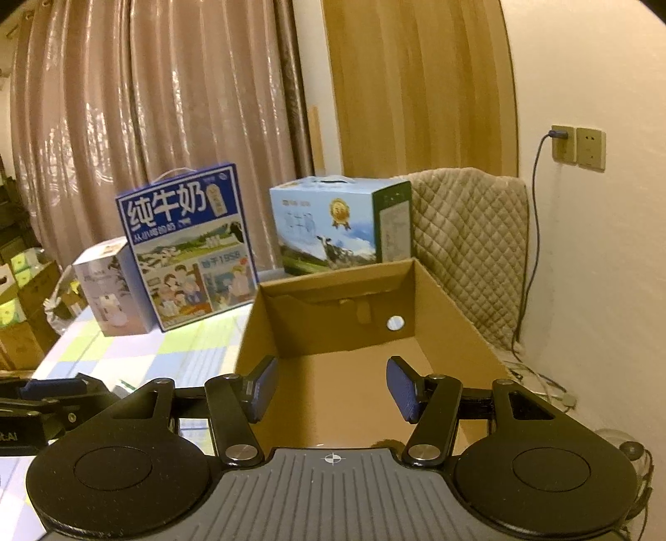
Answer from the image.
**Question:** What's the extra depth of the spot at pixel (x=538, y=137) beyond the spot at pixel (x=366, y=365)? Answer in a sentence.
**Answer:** The distance from the camera to the spot at pixel (x=538, y=137) minus the distance to the spot at pixel (x=366, y=365) comes out to 174 mm.

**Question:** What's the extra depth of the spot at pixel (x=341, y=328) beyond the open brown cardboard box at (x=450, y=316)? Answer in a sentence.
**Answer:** The distance from the camera to the spot at pixel (x=341, y=328) minus the distance to the open brown cardboard box at (x=450, y=316) comes out to 130 mm.

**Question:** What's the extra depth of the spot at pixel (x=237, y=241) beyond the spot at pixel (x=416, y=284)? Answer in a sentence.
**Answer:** The distance from the camera to the spot at pixel (x=237, y=241) minus the distance to the spot at pixel (x=416, y=284) comes out to 145 mm.

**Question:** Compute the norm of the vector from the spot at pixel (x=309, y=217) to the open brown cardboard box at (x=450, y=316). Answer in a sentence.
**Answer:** From the spot at pixel (x=309, y=217) to the open brown cardboard box at (x=450, y=316) it is 367 mm.

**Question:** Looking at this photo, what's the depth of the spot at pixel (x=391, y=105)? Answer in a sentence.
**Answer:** The spot at pixel (x=391, y=105) is at a depth of 617 mm.

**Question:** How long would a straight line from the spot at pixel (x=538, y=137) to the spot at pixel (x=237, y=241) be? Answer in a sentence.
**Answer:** The direct distance between the spot at pixel (x=538, y=137) and the spot at pixel (x=237, y=241) works out to 769 mm.

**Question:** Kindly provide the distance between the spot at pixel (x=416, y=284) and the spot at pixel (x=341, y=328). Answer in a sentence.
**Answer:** The estimated distance from the spot at pixel (x=341, y=328) to the spot at pixel (x=416, y=284) is 122 mm.

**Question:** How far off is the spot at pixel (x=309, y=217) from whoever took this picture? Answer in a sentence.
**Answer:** In this image, the depth of the spot at pixel (x=309, y=217) is roughly 591 mm.

